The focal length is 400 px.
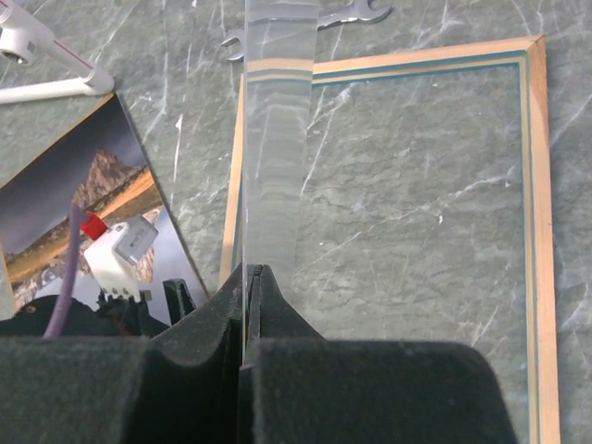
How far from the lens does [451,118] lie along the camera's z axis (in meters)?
0.446

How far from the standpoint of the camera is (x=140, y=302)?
0.334 m

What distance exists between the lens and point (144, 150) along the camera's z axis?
0.568 m

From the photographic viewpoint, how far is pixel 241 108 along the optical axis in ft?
1.738

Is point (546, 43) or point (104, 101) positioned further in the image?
point (104, 101)

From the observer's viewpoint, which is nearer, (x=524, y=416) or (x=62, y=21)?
(x=524, y=416)

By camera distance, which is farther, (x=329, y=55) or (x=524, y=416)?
(x=329, y=55)

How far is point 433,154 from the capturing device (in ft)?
1.460

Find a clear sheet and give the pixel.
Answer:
(276, 139)

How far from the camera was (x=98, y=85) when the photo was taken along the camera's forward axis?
1.918ft

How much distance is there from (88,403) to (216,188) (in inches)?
19.76

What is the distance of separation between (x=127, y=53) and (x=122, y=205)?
0.832 feet

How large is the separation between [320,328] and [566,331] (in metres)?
0.229

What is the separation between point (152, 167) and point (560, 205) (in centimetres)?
48.8

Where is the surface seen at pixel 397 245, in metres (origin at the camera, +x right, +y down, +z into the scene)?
(0.107, 0.025, 0.438)

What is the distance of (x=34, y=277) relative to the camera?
58.5 cm

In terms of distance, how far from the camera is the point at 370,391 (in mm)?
31

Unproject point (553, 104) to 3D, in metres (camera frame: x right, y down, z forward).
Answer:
(0.259, -0.118, 0.418)
